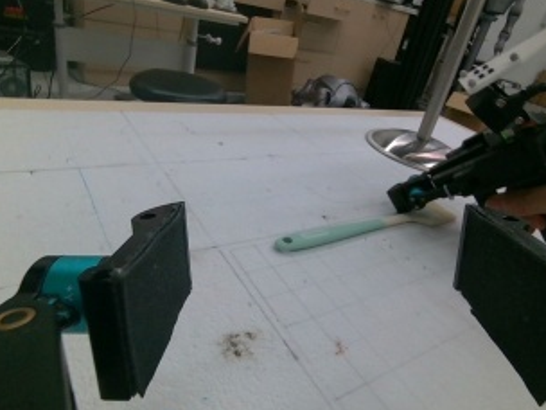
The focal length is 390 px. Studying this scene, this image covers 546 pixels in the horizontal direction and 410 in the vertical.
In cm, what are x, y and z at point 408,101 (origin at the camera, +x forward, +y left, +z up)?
(234.0, -82.5, 62.8)

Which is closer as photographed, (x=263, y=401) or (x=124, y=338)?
(x=124, y=338)

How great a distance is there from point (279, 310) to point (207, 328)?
0.043 metres

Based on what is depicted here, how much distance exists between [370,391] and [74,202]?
22.6 cm

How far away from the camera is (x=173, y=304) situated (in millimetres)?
88

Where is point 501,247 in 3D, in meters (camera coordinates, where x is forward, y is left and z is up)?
(0.083, -0.050, -0.009)

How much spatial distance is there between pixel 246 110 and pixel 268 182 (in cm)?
20.7

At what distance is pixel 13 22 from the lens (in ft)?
6.246

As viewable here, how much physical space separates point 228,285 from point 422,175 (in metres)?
0.208

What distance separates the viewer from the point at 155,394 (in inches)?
6.58

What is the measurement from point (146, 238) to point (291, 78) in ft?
7.371

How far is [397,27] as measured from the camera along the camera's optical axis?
2944mm

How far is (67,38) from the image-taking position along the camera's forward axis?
1692 mm

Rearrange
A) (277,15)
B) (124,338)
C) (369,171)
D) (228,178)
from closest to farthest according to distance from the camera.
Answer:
(124,338) < (228,178) < (369,171) < (277,15)

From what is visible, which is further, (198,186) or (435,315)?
(198,186)

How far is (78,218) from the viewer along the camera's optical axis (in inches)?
10.23

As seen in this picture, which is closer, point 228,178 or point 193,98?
point 228,178

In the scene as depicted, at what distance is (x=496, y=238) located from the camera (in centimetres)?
8.5

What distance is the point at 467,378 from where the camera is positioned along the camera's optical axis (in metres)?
0.207

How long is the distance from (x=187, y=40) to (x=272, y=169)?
5.645 feet

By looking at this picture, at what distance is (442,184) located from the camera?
0.323 m

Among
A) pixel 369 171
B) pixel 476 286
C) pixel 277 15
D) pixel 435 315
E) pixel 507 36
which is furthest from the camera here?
pixel 507 36

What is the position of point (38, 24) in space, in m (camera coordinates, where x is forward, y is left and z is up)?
(1.866, 1.111, 0.857)
